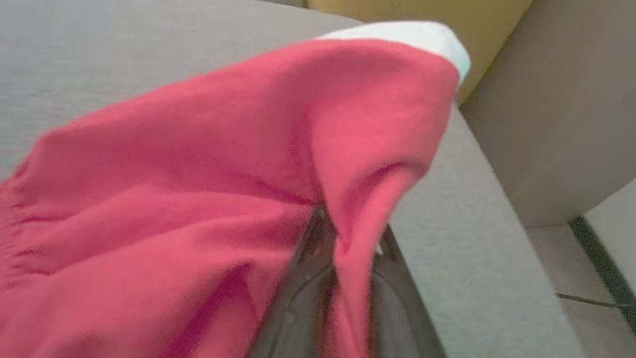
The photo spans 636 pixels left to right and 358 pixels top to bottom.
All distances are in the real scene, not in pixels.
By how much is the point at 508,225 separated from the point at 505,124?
37.5 cm

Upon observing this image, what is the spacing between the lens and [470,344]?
18.2cm

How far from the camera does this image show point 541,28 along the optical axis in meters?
0.48

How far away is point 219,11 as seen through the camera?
325mm

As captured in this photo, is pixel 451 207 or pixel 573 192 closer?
pixel 451 207

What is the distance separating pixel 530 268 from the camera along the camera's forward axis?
224mm

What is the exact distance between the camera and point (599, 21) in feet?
1.34

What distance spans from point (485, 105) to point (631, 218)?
351 mm

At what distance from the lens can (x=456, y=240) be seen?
0.22m

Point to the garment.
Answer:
(170, 197)

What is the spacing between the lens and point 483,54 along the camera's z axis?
1.781 feet

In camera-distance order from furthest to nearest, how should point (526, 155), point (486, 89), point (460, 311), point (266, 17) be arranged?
point (486, 89) > point (526, 155) > point (266, 17) > point (460, 311)

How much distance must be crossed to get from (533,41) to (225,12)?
0.44 m

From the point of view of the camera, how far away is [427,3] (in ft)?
1.49

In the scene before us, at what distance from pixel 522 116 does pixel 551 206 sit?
8.59 inches

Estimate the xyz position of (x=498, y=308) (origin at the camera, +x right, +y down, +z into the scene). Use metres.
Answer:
(0.107, 0.077, 0.200)

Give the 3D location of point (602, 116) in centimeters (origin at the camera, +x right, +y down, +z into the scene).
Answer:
(35.9, -8.0, 41.6)

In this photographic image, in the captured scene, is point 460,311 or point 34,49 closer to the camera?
point 460,311
